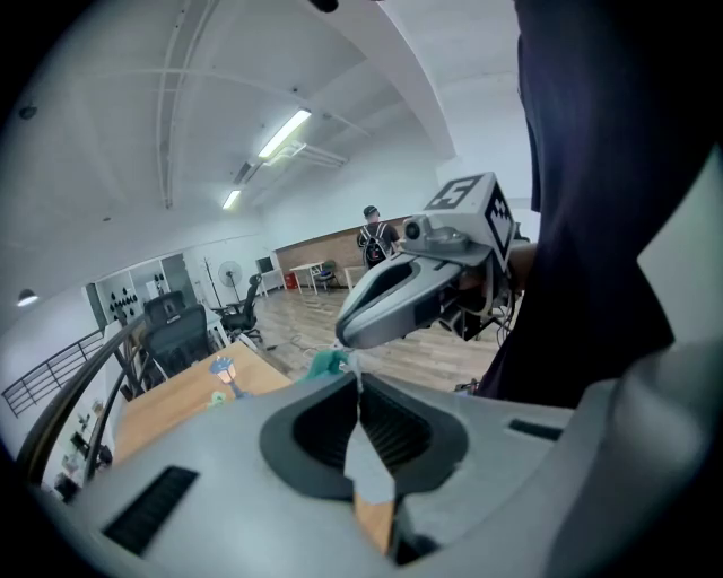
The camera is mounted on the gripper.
- point [437, 348] observed depth: 1.64 m
- farther from lens, point [404, 133] or point [331, 147]: Point [331, 147]
- closest to lens, point [225, 158] or point [214, 209]: Point [225, 158]
- deeper of point [380, 149] and point [486, 262]: Point [380, 149]
- dist point [437, 348] to point [486, 262]: 1.80 m
